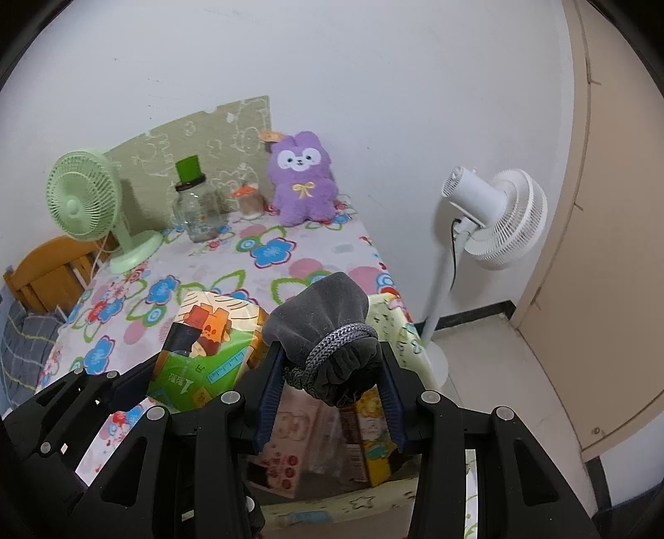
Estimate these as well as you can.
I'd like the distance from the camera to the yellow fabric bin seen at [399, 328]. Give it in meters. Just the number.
0.185
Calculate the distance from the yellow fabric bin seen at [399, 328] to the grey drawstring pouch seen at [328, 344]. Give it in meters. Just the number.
0.101
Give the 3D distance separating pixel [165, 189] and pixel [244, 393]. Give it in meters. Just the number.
0.679
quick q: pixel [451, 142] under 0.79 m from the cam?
yes
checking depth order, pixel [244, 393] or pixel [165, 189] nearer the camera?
pixel [244, 393]
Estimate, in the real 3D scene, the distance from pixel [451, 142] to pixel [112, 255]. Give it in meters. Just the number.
0.972
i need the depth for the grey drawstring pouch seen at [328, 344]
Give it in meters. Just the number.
0.098
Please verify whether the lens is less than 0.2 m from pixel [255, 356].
yes
